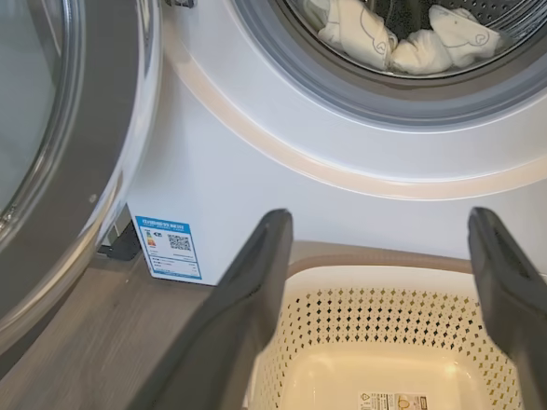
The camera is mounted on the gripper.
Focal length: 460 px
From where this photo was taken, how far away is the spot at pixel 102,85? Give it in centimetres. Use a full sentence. The camera sees the spot at pixel 102,85 at a depth of 29.0 centimetres.
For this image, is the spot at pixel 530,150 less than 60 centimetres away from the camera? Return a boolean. True
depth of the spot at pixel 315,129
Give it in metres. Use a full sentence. From the lens, the spot at pixel 315,129 is about 0.449 metres away.
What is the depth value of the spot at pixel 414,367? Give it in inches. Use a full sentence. The distance from the camera to the spot at pixel 414,367 is 22.4 inches.
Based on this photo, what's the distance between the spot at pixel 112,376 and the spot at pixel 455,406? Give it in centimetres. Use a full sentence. The actual distance between the spot at pixel 112,376 and the spot at pixel 455,406 is close to 41.9 centimetres.
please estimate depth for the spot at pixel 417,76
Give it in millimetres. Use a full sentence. In this image, the depth of the spot at pixel 417,76 is roughly 450 millimetres.
